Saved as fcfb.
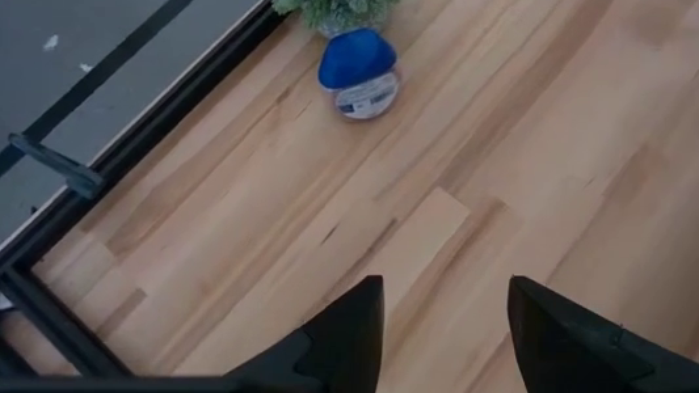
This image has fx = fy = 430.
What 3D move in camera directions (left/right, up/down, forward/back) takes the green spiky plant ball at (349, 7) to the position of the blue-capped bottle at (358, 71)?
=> Right by 0.9 centimeters / down by 6.0 centimeters / back by 1.0 centimeters
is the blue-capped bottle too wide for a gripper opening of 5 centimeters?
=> Yes
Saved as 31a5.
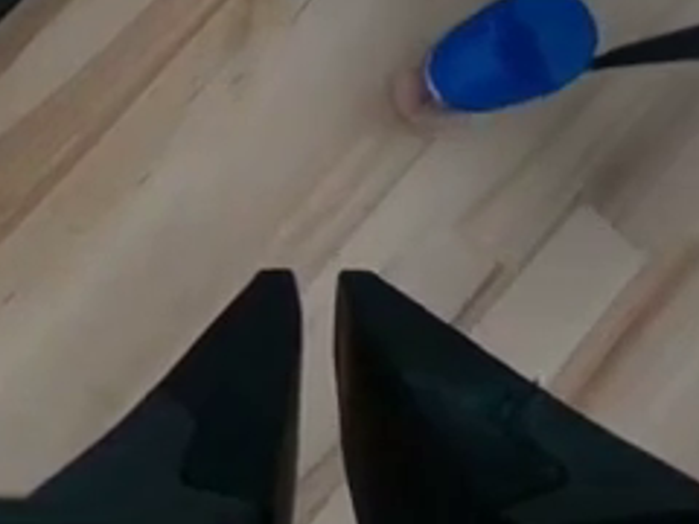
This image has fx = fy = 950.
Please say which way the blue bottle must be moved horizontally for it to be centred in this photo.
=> Left
